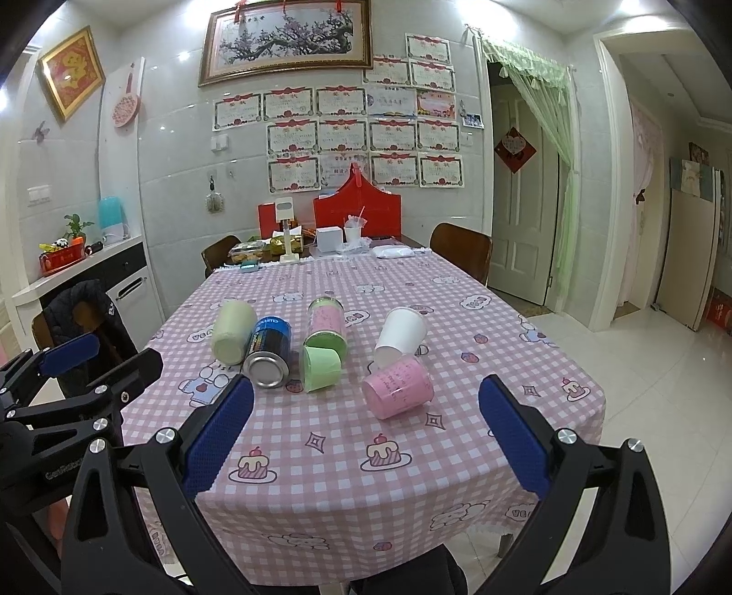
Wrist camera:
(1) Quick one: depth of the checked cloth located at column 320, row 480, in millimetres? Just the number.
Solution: 241
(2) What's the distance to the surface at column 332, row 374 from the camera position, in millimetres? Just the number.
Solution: 360
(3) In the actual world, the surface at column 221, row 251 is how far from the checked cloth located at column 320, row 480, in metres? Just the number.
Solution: 1.077
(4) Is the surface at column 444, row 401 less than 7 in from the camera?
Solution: no
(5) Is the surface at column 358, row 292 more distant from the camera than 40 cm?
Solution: yes
